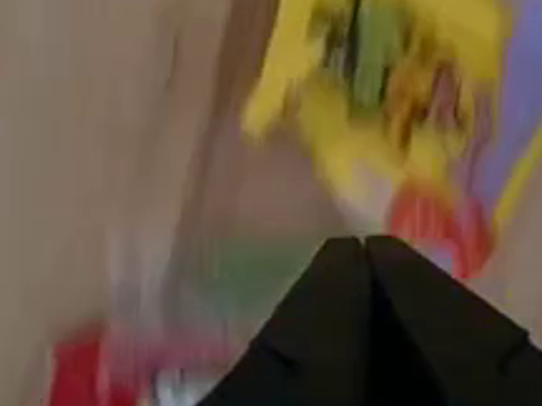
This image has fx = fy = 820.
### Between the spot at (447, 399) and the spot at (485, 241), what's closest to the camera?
the spot at (447, 399)

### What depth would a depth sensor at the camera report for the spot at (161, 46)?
about 17.8cm

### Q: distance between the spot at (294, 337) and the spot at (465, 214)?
about 11.0cm

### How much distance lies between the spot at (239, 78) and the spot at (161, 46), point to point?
about 1.9cm

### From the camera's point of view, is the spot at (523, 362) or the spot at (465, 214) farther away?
the spot at (465, 214)

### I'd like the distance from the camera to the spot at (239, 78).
about 18.1cm

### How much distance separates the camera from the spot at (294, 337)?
about 7.7cm

